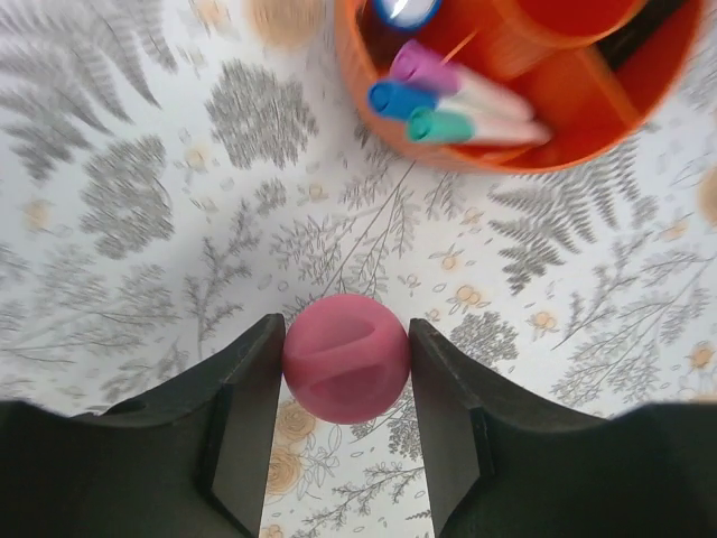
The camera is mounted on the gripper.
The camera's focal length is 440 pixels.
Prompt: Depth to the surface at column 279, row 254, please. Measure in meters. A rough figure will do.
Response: 0.27 meters.

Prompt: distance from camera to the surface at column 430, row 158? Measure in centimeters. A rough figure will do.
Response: 20 centimeters.

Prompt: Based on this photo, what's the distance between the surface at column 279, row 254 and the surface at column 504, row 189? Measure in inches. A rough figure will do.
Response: 6 inches.

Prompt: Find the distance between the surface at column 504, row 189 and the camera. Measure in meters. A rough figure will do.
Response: 0.28 meters.

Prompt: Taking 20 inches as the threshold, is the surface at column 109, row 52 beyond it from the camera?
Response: No.

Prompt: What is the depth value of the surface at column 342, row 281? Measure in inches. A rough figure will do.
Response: 11 inches.

